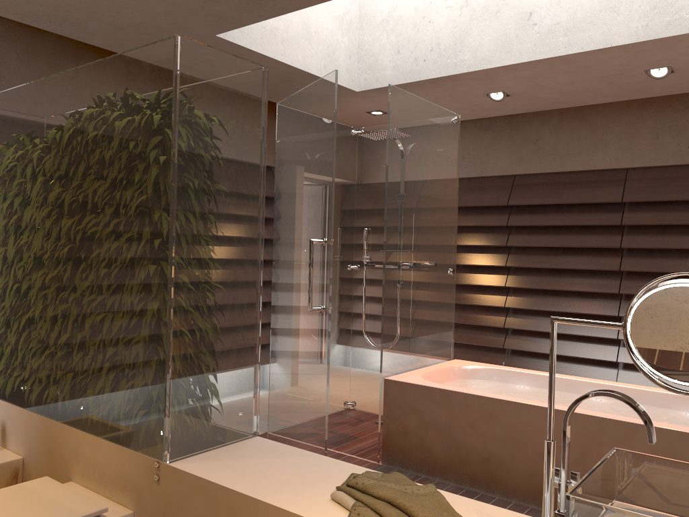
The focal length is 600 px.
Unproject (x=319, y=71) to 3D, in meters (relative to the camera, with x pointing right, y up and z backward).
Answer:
(-0.18, 1.37, -4.36)

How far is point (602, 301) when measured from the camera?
199 inches

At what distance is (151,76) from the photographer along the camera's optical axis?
68.2 inches

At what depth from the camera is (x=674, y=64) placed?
3.86 m

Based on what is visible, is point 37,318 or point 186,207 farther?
point 37,318

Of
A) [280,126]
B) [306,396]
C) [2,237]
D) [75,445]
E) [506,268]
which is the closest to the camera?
[75,445]

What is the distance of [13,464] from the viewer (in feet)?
7.08

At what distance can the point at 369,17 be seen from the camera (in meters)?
4.66

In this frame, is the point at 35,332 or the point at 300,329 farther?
the point at 300,329

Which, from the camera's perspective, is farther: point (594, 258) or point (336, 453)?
point (594, 258)

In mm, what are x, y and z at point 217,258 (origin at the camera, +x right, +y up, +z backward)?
(-380, -1, -1788)

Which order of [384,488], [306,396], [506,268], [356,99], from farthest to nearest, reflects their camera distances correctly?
[506,268] > [356,99] > [306,396] > [384,488]

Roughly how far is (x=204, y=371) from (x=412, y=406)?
1831mm

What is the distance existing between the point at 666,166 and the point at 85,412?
4.71 meters

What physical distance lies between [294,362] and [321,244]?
0.79m

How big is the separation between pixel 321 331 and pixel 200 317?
1.59m

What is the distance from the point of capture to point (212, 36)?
3.61m

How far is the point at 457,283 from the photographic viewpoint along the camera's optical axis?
582 cm

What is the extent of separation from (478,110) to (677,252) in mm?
1987

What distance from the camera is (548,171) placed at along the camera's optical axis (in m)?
5.37

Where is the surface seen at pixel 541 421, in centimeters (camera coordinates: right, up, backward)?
(96, -79, -289)

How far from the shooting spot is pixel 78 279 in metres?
1.96

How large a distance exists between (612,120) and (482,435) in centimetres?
325
